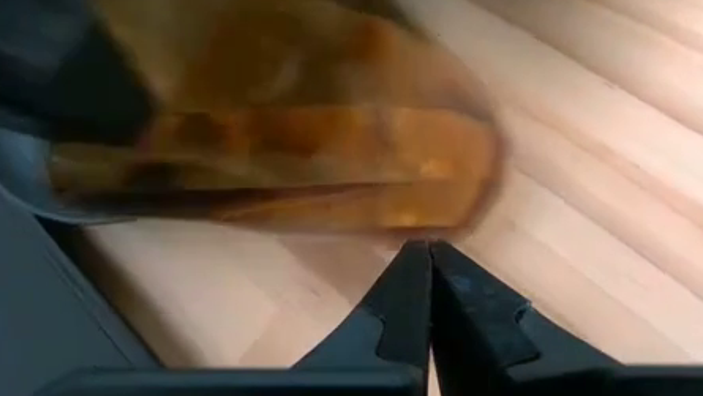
In terms of distance from the camera, does pixel (433, 160) exceed pixel (499, 354)? Answer yes or no.
Yes
Of the two, pixel (196, 343) and pixel (631, 343), which is closest to the camera?
Pixel (631, 343)
If you measured straight from pixel (499, 354) to pixel (196, 343) with a ruler, what would you get in cm?
20.1 cm
What's nearer the camera in this picture, pixel (26, 392) or pixel (394, 161)?
Pixel (394, 161)
Please report the distance between the lens and pixel (414, 321). I need it in cm.
7.0 cm
